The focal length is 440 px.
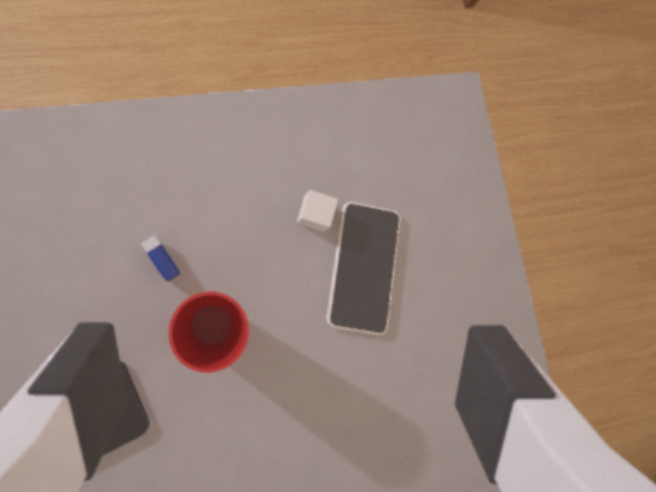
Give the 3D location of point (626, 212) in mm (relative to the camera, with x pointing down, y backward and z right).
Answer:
(-116, -1570, 994)

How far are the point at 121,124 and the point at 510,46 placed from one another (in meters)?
1.490

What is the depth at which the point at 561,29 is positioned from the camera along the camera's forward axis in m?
1.605

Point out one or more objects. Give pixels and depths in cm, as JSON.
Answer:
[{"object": "phone", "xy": [363, 269], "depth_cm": 49.2}, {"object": "plug", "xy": [161, 259], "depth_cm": 43.1}, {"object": "cube", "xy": [316, 211], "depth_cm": 46.3}, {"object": "cup", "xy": [208, 332], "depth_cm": 44.8}]

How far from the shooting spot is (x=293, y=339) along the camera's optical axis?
0.473 m

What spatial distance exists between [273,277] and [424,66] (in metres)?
1.224

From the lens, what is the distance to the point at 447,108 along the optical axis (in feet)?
1.812

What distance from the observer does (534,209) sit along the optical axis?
1.486 m

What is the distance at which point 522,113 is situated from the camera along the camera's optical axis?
4.996 feet

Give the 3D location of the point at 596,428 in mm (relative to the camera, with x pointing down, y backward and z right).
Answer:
(551, -1441, 807)

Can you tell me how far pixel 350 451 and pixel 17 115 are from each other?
1.633 ft

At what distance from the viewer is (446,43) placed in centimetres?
148.6

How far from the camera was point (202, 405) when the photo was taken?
0.443m

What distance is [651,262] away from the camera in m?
1.567
